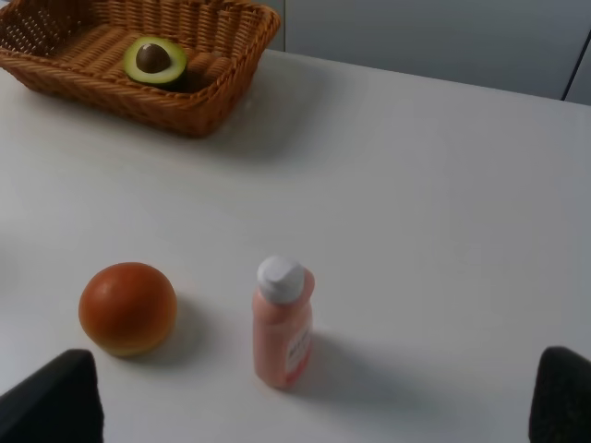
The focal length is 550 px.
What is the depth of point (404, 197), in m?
0.51
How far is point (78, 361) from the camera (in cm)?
10.8
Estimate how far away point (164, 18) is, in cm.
64.7
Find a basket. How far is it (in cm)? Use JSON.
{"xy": [213, 102], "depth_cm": 52.2}
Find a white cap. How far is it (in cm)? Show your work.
Pixel: (280, 279)
Edge pixels: (280, 257), (280, 304)
Size in pixels = 304 - 257 = 47 px
Actual size ≈ 2.7 cm
Depth = focal length · actual size / size in pixels = 550 · 2.7 / 47 = 31.6 cm
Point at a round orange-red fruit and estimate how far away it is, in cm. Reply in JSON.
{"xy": [127, 307], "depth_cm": 37.2}
